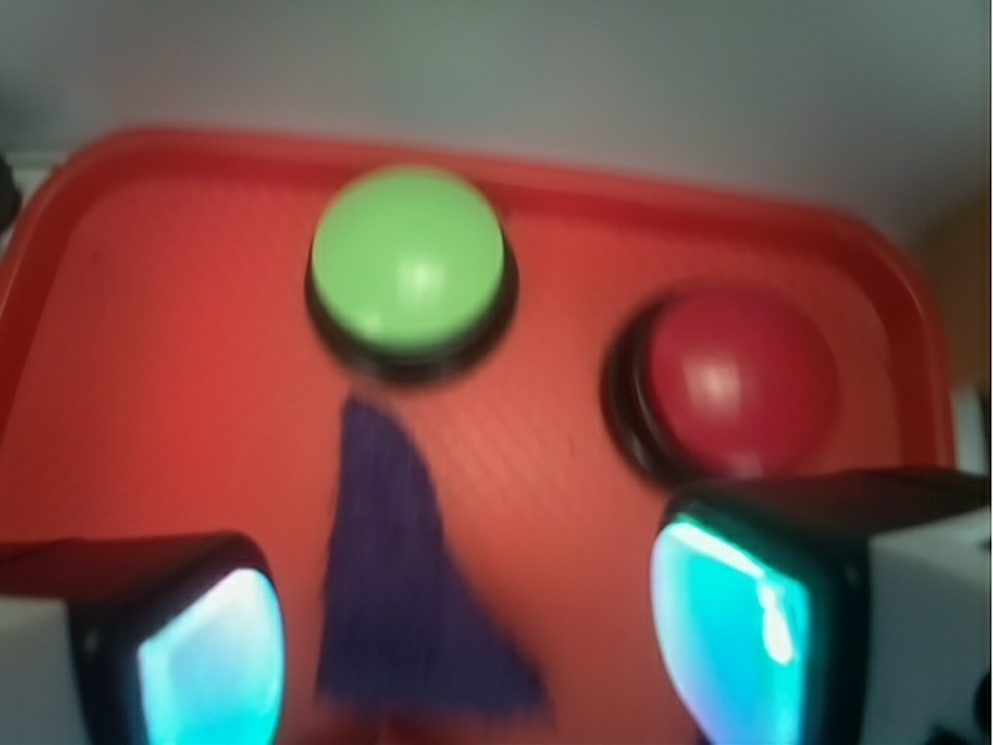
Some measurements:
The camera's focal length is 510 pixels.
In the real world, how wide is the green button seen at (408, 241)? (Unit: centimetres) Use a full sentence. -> To fit around the green button seen at (408, 241), the fingers should spread 6.9 cm.
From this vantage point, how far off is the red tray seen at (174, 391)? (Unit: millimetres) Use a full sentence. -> The distance from the camera to the red tray seen at (174, 391) is 204 mm.
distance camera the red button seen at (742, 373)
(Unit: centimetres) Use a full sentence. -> The z-distance from the camera to the red button seen at (742, 373) is 16.8 cm.
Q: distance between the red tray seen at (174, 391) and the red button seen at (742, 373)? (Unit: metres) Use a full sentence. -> distance from the red tray seen at (174, 391) to the red button seen at (742, 373) is roughly 0.215 m
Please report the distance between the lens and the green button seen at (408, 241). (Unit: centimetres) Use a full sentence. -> Along the camera's viewing axis, the green button seen at (408, 241) is 18.3 cm out.
